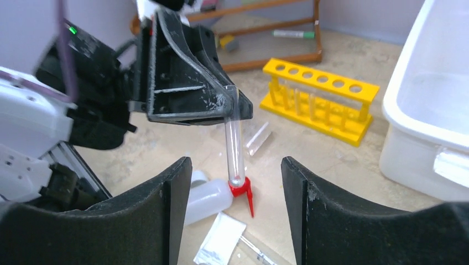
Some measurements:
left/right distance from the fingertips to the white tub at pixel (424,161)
25.3 centimeters right

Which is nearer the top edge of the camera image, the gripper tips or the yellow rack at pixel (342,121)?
the yellow rack at pixel (342,121)

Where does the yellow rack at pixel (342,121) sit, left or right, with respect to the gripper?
right

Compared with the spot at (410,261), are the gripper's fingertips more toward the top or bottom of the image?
top

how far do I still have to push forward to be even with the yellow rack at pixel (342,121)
22.2 centimeters

